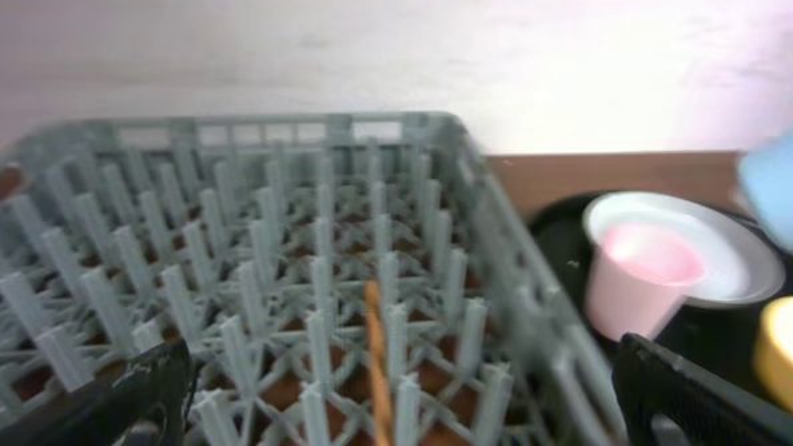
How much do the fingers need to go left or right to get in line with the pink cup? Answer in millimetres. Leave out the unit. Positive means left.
-171
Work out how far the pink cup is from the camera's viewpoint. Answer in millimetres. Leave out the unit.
335
